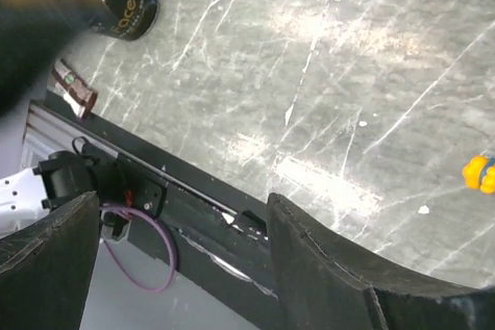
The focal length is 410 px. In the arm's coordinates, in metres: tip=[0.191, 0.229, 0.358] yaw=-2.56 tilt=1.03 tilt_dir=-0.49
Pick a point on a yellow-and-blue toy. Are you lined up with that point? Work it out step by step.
Yellow-and-blue toy: at (486, 175)
Where the gripper would land, going straight down: (405, 166)
Offset right in the picture ~ 0.072 m
Offset up in the picture ~ -0.003 m
Picture right, in the arm's axes = (cos(yaw), sin(yaw)) = (cos(-2.56), sin(-2.56)) = (-0.836, -0.549)
Picture up, in the arm's axes = (-sin(yaw), cos(yaw)) = (0.549, -0.836)
Move = offset right * picture right + offset up * picture up = 0.072 * (-0.836, -0.549) + (-0.003) * (0.549, -0.836) = (-0.062, -0.037) m
Target = tip + move = (0.191, 0.229) + (-0.062, -0.037) = (0.129, 0.192) m
Distance to move = sqrt((-0.062)**2 + (-0.037)**2) = 0.072 m
Lined up (within 0.02 m)? 0.072 >= 0.02, so no
